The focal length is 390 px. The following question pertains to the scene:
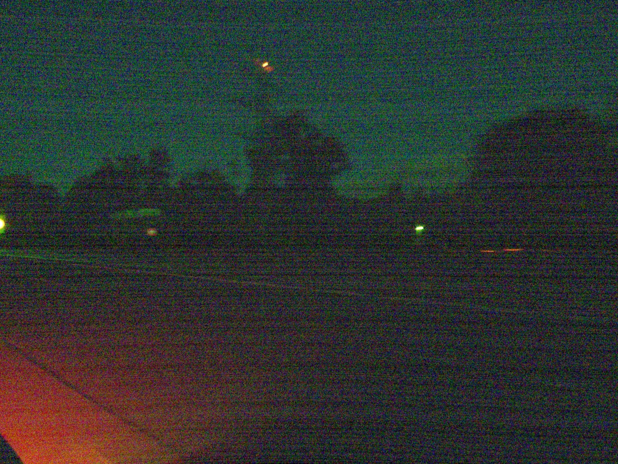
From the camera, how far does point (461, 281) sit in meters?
9.17

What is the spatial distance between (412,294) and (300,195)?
57.2m

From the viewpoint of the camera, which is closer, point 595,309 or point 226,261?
point 595,309

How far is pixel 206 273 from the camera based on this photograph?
14.6 m

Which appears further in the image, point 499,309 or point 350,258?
point 350,258

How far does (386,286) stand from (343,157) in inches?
2672

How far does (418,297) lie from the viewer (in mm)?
8951

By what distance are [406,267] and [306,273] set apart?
3224 mm

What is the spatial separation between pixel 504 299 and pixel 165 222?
77.5 metres

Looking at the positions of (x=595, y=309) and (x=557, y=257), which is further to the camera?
(x=557, y=257)

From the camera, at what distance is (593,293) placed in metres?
7.66

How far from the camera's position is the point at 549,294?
804 cm

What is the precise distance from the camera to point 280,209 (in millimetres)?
66693

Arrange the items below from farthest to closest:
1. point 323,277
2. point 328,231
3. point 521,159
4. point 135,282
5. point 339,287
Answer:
point 328,231
point 521,159
point 135,282
point 323,277
point 339,287

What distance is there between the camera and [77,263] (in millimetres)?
22070

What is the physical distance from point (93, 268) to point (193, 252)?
6650mm

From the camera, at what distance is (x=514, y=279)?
8492 mm

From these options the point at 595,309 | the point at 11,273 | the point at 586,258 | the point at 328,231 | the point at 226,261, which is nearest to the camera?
the point at 595,309

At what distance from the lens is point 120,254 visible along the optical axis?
64.0 feet

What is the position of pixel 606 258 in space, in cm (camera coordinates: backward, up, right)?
(-785, -49, 575)

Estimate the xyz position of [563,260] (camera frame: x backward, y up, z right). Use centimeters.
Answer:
(-830, -57, 522)

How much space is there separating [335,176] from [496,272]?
221ft

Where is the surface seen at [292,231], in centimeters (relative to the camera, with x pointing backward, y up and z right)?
(-6654, 18, -301)
